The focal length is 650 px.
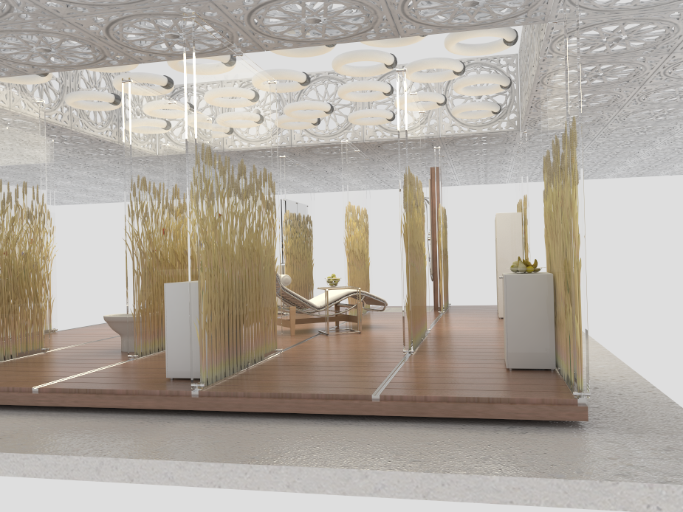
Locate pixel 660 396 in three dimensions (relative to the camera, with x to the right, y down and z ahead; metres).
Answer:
(2.29, 1.01, 4.71)

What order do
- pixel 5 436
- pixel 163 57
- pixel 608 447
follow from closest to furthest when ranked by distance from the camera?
1. pixel 608 447
2. pixel 5 436
3. pixel 163 57

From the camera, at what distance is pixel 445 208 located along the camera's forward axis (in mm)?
11159

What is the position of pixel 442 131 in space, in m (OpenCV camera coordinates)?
(1.61, -1.98, 10.43)

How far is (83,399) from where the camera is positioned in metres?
4.60

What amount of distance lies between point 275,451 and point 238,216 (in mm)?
2211

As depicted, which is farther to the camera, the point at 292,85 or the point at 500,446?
the point at 292,85

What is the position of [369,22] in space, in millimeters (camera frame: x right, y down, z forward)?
(228, -1896, 5308)

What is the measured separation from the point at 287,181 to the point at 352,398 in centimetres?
695

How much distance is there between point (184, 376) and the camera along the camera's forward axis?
488 centimetres

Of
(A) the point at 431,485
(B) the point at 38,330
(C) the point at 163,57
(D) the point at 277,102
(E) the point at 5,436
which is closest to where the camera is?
(A) the point at 431,485

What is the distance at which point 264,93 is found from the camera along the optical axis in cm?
592

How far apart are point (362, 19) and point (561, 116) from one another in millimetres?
2300

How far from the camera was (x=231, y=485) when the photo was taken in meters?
3.37

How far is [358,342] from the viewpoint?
6879mm

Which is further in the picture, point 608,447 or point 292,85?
point 292,85

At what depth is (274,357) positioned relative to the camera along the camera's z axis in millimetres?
5960

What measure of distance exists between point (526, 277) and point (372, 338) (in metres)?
2.63

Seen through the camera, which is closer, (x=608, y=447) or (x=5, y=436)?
(x=608, y=447)

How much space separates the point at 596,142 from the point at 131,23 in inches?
336

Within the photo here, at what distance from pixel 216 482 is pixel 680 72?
6437mm

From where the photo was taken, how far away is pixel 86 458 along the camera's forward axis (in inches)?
140

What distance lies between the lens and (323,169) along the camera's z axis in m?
13.7
